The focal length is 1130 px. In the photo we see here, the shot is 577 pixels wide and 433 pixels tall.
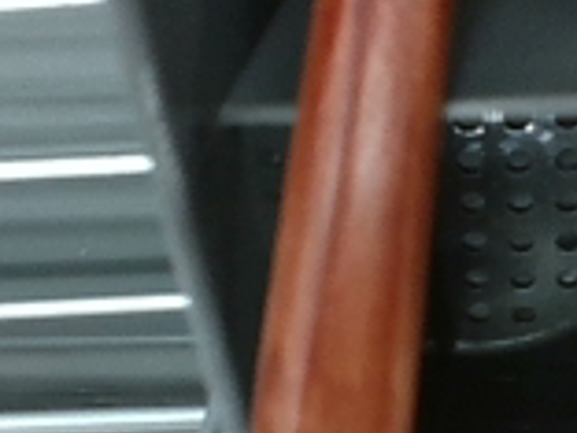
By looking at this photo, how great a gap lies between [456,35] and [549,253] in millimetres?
114

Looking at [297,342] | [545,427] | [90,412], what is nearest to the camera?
[297,342]

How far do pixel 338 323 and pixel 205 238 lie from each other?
12 mm

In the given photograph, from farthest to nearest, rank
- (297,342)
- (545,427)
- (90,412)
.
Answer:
(90,412)
(545,427)
(297,342)

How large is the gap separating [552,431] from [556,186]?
0.139 ft

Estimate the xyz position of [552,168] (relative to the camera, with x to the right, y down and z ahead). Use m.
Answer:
(0.045, -0.008, 0.190)

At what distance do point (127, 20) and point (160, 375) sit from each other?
0.181 m

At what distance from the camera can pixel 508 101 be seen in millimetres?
84

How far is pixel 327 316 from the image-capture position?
7.8 centimetres

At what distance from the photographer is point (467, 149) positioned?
19.1cm

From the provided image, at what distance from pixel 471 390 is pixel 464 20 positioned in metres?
0.122

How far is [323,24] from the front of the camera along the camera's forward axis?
0.085 m

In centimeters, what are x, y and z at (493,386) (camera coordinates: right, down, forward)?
(3.8, 3.1, 20.5)

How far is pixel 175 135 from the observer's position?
7.7cm

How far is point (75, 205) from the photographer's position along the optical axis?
0.230 metres

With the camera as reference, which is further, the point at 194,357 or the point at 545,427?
the point at 194,357

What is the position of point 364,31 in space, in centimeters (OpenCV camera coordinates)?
(0.6, -1.3, 8.3)

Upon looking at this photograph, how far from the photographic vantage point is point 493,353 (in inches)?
8.26

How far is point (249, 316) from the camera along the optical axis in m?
0.093

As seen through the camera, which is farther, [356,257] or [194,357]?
[194,357]

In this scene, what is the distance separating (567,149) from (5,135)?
0.354ft

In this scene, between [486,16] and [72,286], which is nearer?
[486,16]

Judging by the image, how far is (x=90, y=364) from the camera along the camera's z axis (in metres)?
0.244
